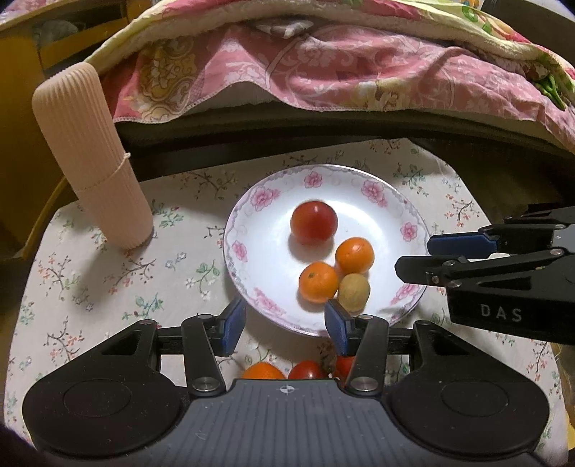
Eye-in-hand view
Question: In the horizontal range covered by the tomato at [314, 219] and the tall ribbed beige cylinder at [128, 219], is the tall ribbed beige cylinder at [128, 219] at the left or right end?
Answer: Left

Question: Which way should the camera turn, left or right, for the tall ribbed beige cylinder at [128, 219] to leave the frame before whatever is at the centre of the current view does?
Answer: Right

